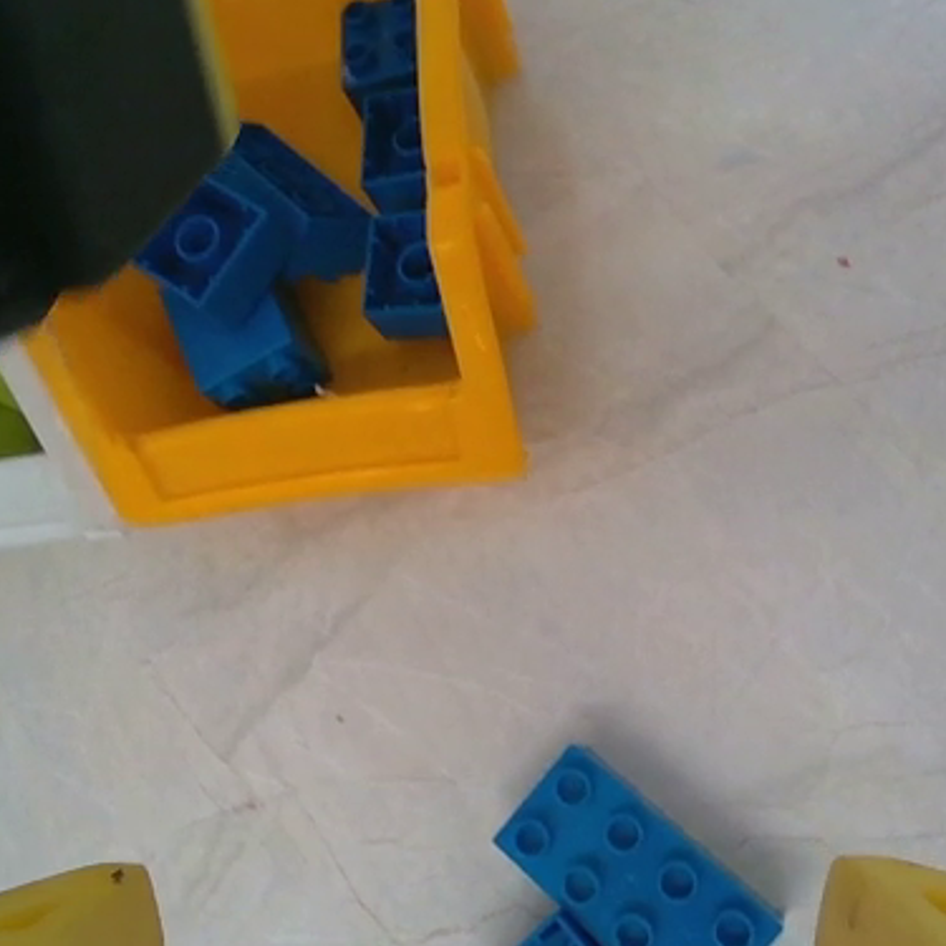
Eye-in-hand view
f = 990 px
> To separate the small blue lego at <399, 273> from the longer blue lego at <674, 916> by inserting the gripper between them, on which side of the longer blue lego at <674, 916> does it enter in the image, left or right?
Left
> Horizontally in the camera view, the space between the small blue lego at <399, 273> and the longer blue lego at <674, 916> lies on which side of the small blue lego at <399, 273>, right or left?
Right
